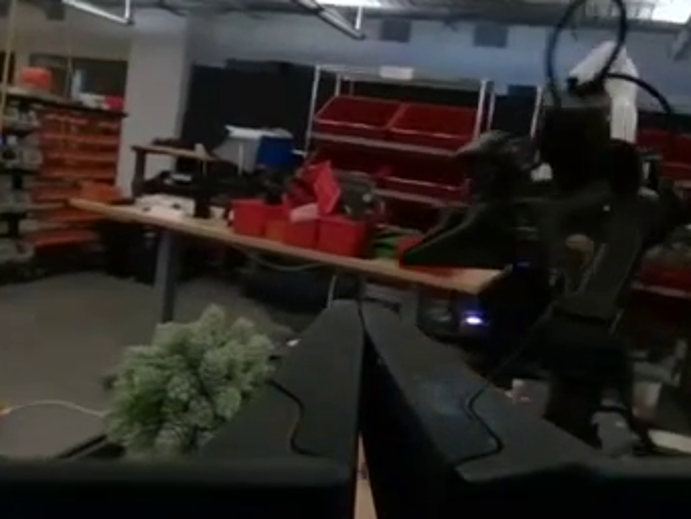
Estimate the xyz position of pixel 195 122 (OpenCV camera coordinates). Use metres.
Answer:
(-1.188, -1.079, 5.061)

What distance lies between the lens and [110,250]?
5.028m

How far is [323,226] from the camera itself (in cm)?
272.2

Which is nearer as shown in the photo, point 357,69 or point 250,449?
point 250,449

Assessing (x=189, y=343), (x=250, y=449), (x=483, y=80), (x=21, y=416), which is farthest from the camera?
(x=483, y=80)

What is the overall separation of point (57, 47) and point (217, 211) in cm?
270.4

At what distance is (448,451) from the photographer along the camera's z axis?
65mm

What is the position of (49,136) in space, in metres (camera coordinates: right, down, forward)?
(-2.165, -0.895, 4.617)

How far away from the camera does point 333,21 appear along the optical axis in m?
5.058

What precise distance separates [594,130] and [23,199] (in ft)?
15.468

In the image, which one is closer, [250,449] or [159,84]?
[250,449]

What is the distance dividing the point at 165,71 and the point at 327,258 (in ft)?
10.710

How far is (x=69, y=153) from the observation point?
476.3 cm

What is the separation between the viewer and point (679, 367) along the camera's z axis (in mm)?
2823

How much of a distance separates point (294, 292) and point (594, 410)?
114.59 inches

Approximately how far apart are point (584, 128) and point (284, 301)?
122.15 inches

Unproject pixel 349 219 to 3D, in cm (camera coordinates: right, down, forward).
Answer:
(1.1, -17.1, 279.9)

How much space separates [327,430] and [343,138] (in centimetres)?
483.5

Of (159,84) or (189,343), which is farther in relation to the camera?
(159,84)

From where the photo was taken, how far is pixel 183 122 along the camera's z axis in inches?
200.55

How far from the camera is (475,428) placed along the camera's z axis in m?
0.067

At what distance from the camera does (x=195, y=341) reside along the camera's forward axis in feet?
1.679

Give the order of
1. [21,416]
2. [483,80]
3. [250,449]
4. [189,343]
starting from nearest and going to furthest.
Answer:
1. [250,449]
2. [189,343]
3. [21,416]
4. [483,80]
